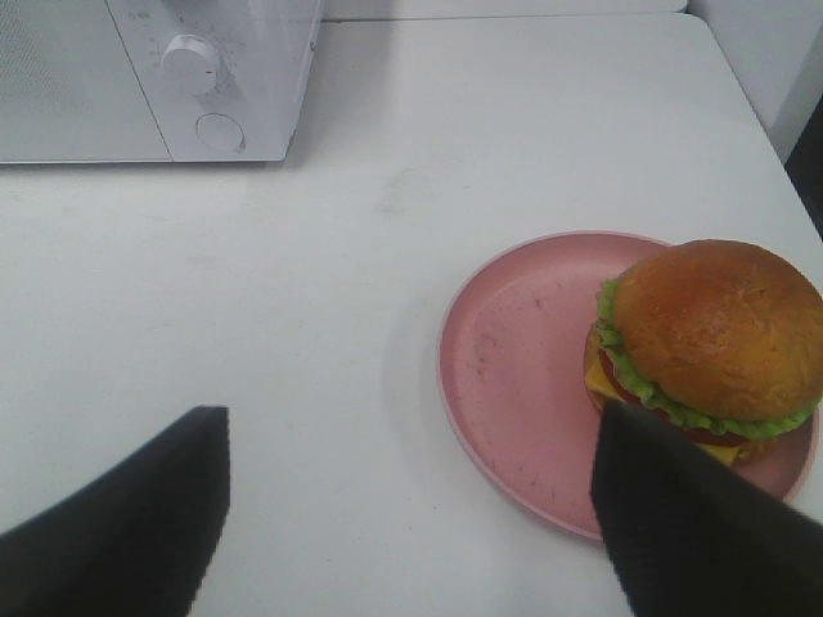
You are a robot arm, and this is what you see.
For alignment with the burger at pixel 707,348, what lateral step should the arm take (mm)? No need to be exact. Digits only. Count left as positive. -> -147
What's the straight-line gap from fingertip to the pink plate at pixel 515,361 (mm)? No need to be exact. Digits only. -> 291
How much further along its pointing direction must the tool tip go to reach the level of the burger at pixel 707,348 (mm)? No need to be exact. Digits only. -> 176
